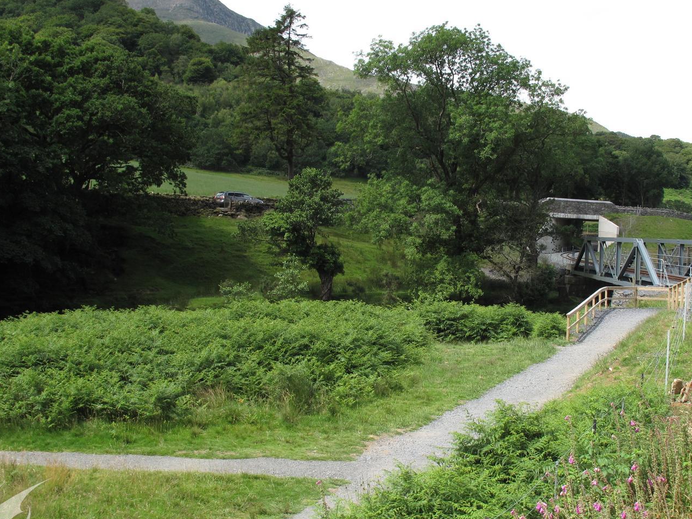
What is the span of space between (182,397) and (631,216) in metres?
58.8

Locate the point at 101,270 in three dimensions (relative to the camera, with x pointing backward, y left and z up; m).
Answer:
(-37.69, 13.03, -0.63)

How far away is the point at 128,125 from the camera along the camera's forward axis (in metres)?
37.2

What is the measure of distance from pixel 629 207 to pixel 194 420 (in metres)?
61.7

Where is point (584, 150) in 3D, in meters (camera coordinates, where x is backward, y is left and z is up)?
(-41.96, -15.25, 7.00)

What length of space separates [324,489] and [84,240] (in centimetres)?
2862

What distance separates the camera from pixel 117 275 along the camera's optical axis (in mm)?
38122

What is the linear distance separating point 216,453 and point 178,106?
109 feet

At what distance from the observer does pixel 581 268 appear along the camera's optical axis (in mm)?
46121

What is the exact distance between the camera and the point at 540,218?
3770cm

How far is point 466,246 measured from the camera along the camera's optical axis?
36978 millimetres

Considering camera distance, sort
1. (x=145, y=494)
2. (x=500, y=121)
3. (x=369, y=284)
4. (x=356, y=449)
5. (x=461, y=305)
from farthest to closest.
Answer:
(x=369, y=284) > (x=500, y=121) > (x=461, y=305) > (x=356, y=449) > (x=145, y=494)

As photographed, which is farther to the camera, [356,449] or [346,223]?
[346,223]

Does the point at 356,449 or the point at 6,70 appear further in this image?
the point at 6,70

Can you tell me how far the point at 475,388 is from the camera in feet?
53.7

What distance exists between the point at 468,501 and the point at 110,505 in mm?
4877

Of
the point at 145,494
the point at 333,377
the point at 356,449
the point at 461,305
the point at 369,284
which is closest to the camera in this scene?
the point at 145,494

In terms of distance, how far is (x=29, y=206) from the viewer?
32.0 m

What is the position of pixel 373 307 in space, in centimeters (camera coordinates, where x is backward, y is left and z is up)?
(-2870, -118, -206)

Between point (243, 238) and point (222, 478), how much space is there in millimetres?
30038

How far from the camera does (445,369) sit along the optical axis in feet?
61.2

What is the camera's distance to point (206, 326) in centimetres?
1912

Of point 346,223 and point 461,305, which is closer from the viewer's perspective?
point 461,305
